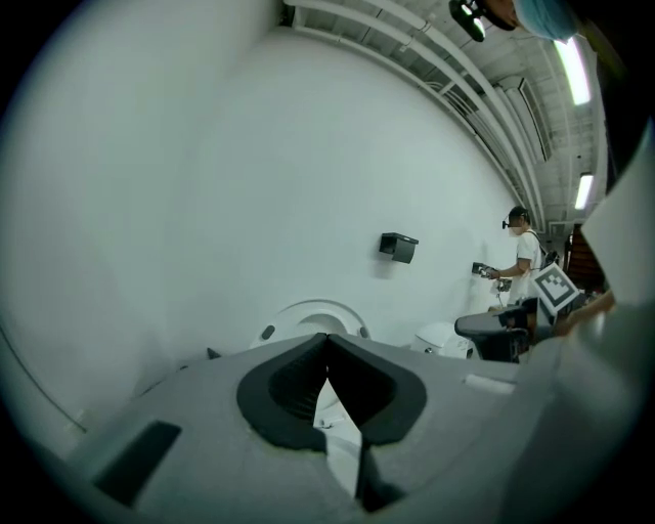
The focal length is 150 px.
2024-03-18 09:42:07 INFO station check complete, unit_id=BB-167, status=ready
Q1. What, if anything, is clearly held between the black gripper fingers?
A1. Nothing clearly visible

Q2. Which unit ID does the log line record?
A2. The log line records the unit ID BB-167.

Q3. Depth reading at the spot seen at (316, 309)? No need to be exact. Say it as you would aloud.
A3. Forty centimetres.

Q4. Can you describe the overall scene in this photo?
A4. A wide-angle view looks past a gripper toward a large plain white wall with a small dark fixture on it and rounded white objects below. On the right, a person in a white shirt and dark headgear stands near a black-and-white square marker. Pipes and bright lights run along the ceiling above.

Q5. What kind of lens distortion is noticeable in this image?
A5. Strong fisheye distortion with dark corners

